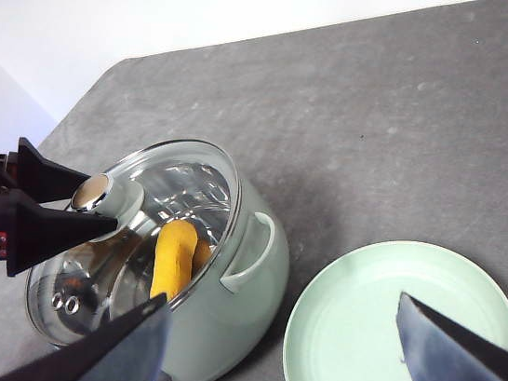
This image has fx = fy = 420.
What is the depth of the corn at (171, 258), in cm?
43.1
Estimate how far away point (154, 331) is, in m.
0.113
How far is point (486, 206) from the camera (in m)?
0.427
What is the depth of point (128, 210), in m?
0.392
